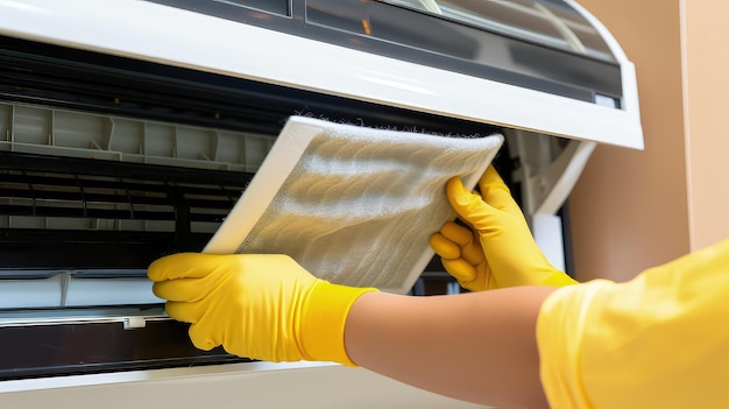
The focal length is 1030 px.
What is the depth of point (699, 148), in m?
1.289
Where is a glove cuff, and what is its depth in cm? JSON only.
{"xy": [327, 322], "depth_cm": 94.8}
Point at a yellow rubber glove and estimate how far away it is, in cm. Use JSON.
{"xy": [255, 307], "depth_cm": 99.2}
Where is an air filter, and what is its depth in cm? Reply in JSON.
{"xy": [352, 201], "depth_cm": 105.3}
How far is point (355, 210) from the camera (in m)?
1.058
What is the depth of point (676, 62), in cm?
128.5
